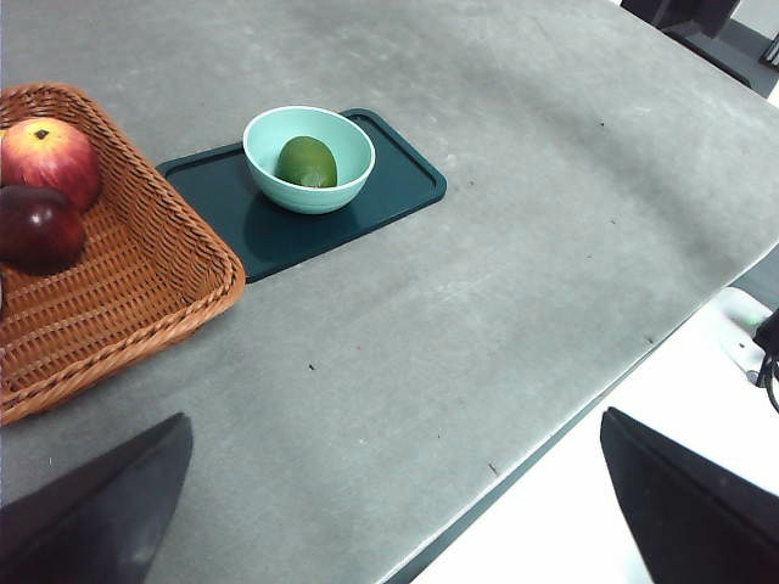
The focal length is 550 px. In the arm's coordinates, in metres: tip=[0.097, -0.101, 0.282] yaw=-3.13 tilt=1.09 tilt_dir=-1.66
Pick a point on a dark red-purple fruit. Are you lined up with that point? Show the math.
Dark red-purple fruit: at (37, 230)
Spot straight below the gripper: below the image
Offset right in the image ≈ -0.224 m
Offset up in the image ≈ 0.234 m
Image right, in the arm's axes = (cos(yaw), sin(yaw)) = (cos(-3.13), sin(-3.13)) = (-1.000, -0.012)
Image up, in the arm's axes = (-sin(yaw), cos(yaw)) = (0.012, -1.000)
Move = offset right × image right + offset up × image up = -0.224 × (-1.000, -0.012) + 0.234 × (0.012, -1.000) = (0.227, -0.231) m
Target = tip + move = (0.097, -0.101) + (0.227, -0.231) = (0.324, -0.332) m
Length of the move = √(0.227² + (-0.231)²) = 0.324 m
Lined up (within 0.02 m)? 0.324 ≥ 0.02, so no
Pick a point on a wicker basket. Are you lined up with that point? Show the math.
Wicker basket: at (111, 305)
Spot straight below the gripper: below the image
Offset right in the image ≈ -0.179 m
Offset up in the image ≈ 0.213 m
Image right, in the arm's axes = (cos(yaw), sin(yaw)) = (cos(-3.13), sin(-3.13)) = (-1.000, -0.012)
Image up, in the arm's axes = (-sin(yaw), cos(yaw)) = (0.012, -1.000)
Move = offset right × image right + offset up × image up = -0.179 × (-1.000, -0.012) + 0.213 × (0.012, -1.000) = (0.182, -0.211) m
Target = tip + move = (0.097, -0.101) + (0.182, -0.211) = (0.279, -0.312) m
Length of the move = √(0.182² + (-0.211)²) = 0.279 m
Lined up (within 0.02 m)? 0.279 ≥ 0.02, so no
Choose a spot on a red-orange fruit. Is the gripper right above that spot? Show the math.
Red-orange fruit: at (49, 159)
Spot straight below the gripper: below the image
Offset right in the image ≈ -0.235 m
Offset up in the image ≈ 0.294 m
Image right, in the arm's axes = (cos(yaw), sin(yaw)) = (cos(-3.13), sin(-3.13)) = (-1.000, -0.012)
Image up, in the arm's axes = (-sin(yaw), cos(yaw)) = (0.012, -1.000)
Move = offset right × image right + offset up × image up = -0.235 × (-1.000, -0.012) + 0.294 × (0.012, -1.000) = (0.239, -0.291) m
Target = tip + move = (0.097, -0.101) + (0.239, -0.291) = (0.336, -0.392) m
Length of the move = √(0.239² + (-0.291)²) = 0.377 m
Lined up (within 0.02 m)? 0.377 ≥ 0.02, so no
